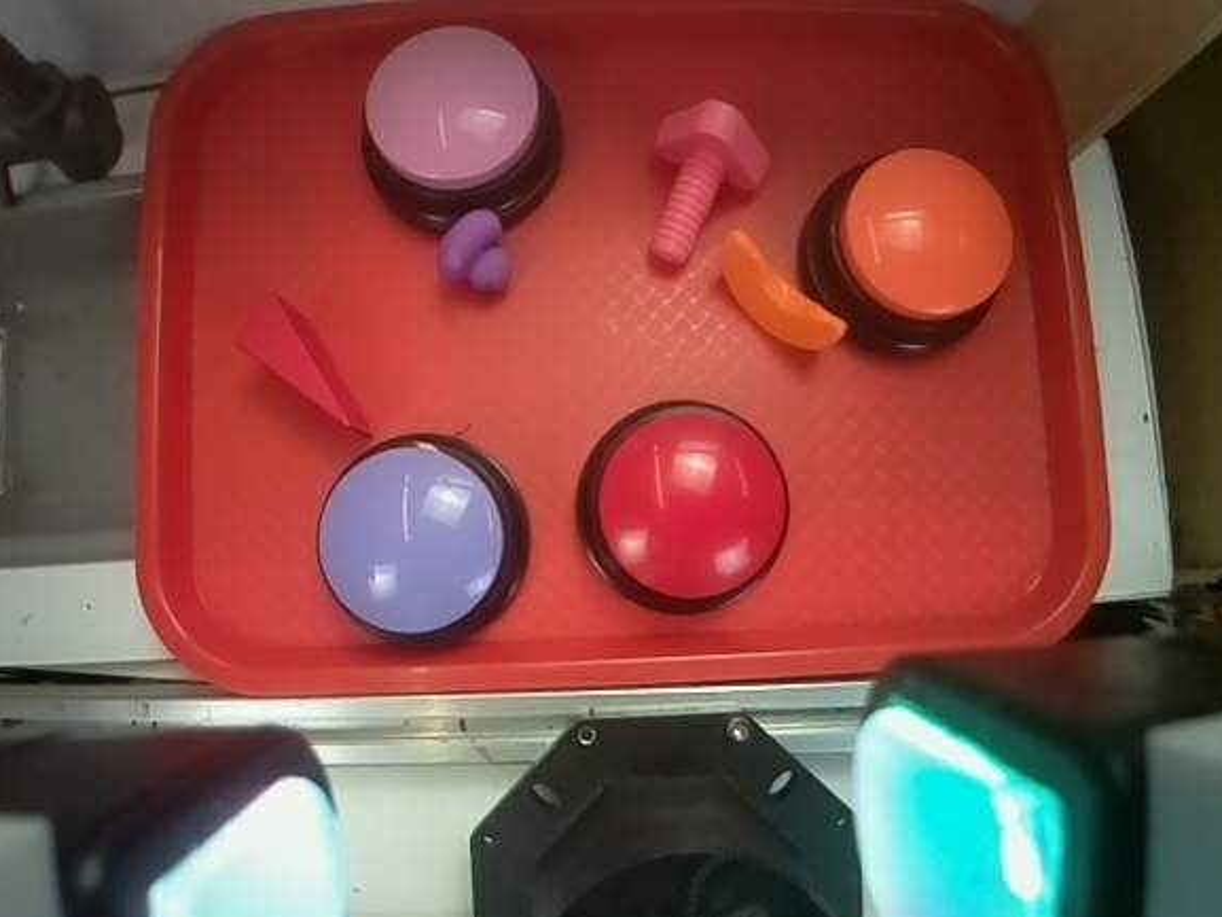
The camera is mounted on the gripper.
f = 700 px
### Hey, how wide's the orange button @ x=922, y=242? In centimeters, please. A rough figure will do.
7 cm

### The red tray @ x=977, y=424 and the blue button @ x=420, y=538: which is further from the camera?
the red tray

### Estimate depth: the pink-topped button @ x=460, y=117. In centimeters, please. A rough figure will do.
28 cm

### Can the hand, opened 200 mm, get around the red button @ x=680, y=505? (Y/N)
Y

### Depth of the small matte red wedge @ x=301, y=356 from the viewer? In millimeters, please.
271 mm

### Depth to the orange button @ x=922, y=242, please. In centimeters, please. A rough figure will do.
28 cm

